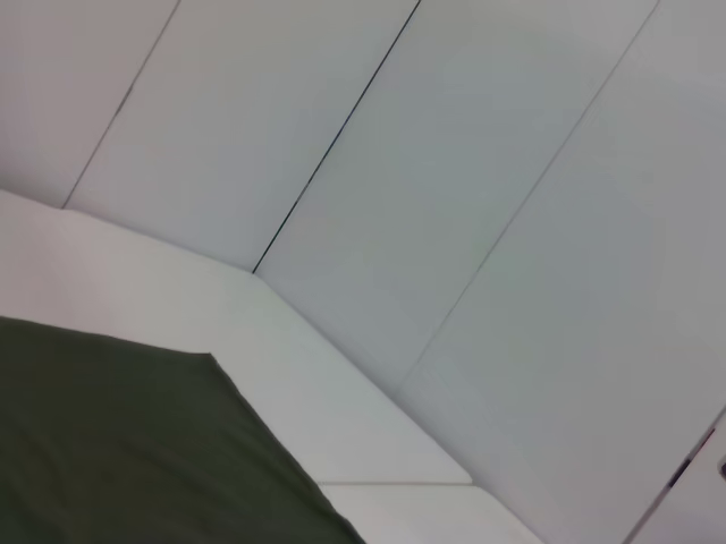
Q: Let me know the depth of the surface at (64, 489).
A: approx. 45.1 centimetres
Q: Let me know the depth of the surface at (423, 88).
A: approx. 114.4 centimetres
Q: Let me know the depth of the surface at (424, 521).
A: approx. 74.4 centimetres
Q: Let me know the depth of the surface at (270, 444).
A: approx. 67.2 centimetres
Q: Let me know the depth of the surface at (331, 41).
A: approx. 110.4 centimetres
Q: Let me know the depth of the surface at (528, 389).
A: approx. 96.3 centimetres
